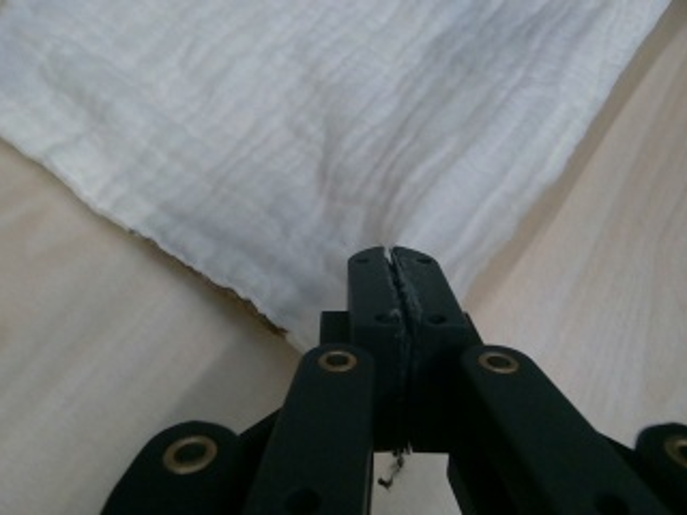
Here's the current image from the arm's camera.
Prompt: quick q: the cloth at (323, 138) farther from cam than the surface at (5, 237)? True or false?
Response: True.

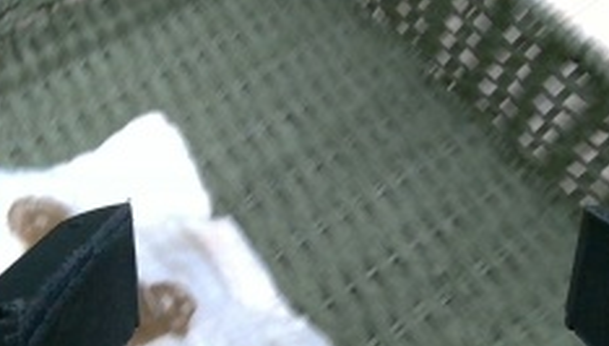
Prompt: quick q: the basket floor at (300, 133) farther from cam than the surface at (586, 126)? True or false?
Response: True.

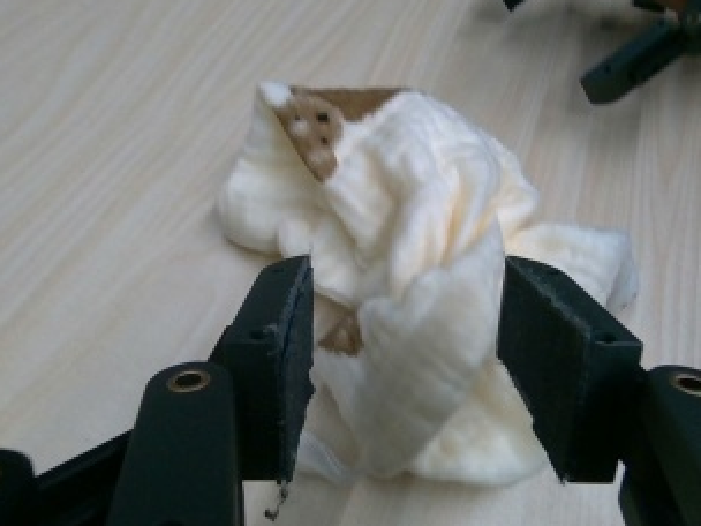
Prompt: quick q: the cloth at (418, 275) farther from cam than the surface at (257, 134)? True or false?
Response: False.

